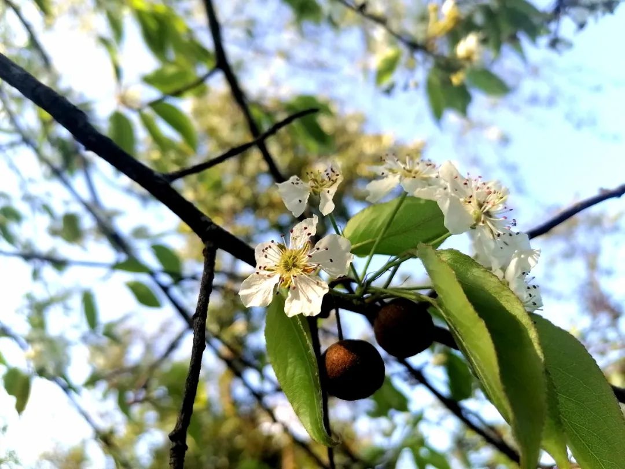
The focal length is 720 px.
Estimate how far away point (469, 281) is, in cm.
14.2
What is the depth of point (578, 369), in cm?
14.8
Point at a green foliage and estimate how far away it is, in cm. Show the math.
Pixel: (296, 367)
Opposite edges: (274, 297), (321, 443)
Size in pixels = √((321 - 274)² + (443 - 297)²) = 153 px
Physical size ≈ 3.3 cm
Distance from the camera = focal length × physical size / size in pixels = 720 × 3.3 / 153 = 15.5 cm
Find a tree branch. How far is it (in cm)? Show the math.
Pixel: (236, 149)
Opposite edges: (169, 181), (317, 109)
Size in pixels = √((317 - 169)² + (181 - 109)²) = 165 px
Physical size ≈ 4.1 cm
Distance from the camera = focal length × physical size / size in pixels = 720 × 4.1 / 165 = 17.9 cm
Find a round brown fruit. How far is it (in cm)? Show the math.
Pixel: (352, 369)
Opposite edges: (321, 358), (383, 381)
Size in pixels = √((383 - 321)² + (381 - 358)²) = 66 px
Physical size ≈ 1.5 cm
Distance from the camera = focal length × physical size / size in pixels = 720 × 1.5 / 66 = 16.4 cm
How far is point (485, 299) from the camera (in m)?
0.139
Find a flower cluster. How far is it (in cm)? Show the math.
Pixel: (469, 217)
Opposite edges: (387, 157), (541, 303)
Size in pixels = √((541 - 387)² + (303 - 157)²) = 212 px
Physical size ≈ 5.1 cm
Distance from the camera = focal length × physical size / size in pixels = 720 × 5.1 / 212 = 17.3 cm
